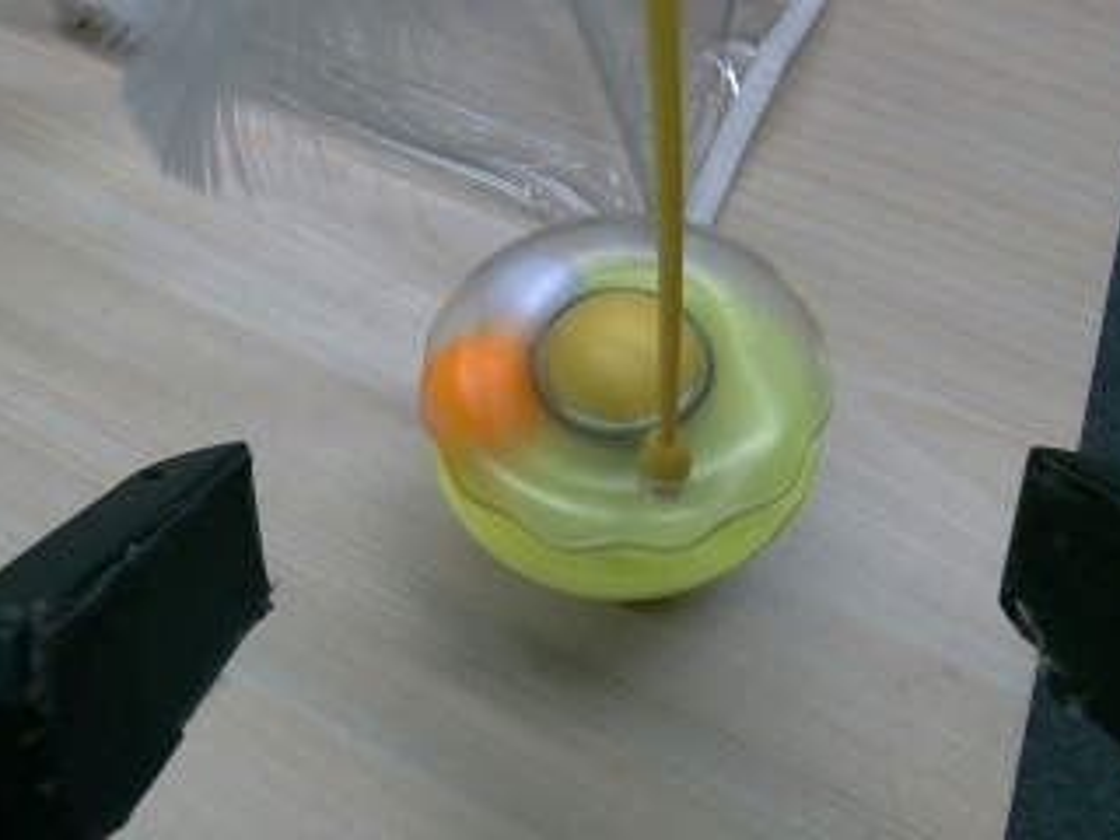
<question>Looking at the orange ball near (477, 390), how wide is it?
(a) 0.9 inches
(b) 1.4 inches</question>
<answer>a</answer>
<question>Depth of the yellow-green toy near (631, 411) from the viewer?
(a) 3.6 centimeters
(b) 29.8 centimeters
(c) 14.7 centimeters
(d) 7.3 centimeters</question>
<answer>c</answer>
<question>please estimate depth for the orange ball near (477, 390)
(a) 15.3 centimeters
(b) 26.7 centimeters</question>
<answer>a</answer>
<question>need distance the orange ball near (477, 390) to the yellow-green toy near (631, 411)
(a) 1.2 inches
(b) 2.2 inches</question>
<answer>a</answer>
